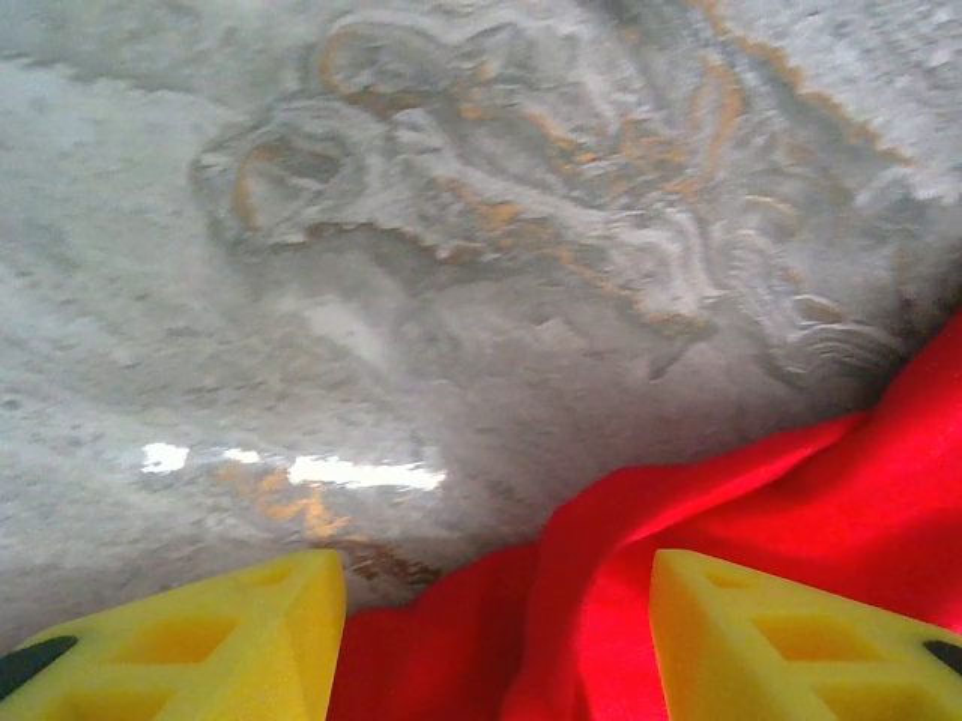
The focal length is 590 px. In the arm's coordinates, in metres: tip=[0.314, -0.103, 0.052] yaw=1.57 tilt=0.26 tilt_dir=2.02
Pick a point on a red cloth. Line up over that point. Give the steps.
Red cloth: at (844, 506)
Spot straight below the gripper: (455, 464)
Error right in the image ≈ 0.079 m
Error up in the image ≈ -0.007 m
Image right, in the arm's axes = (cos(yaw), sin(yaw)) = (cos(1.57), sin(1.57)) = (0.001, 1.000)
Image up, in the arm's axes = (-sin(yaw), cos(yaw)) = (-1.000, 0.001)
Move = error right · image right + error up · image up = 0.079 · (0.001, 1.000) + (-0.007) · (-1.000, 0.001) = (0.007, 0.079) m
Target = tip + move = (0.314, -0.103) + (0.007, 0.079) = (0.321, -0.024) m
Distance to move = √(0.007² + 0.079²) = 0.079 m
Lined up already (within 0.02 m)? 0.079 ≥ 0.02, so no
